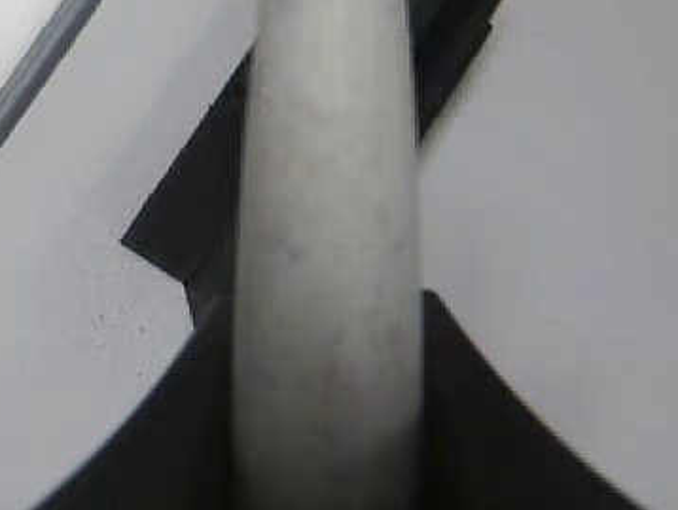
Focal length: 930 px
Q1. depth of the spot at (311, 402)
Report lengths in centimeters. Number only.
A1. 8.3

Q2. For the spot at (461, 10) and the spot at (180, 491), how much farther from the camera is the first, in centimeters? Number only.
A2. 17.3

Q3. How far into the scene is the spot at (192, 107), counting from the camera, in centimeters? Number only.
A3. 35.7

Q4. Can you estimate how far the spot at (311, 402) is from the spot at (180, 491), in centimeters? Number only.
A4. 1.3

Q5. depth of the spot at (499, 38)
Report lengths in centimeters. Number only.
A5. 37.6

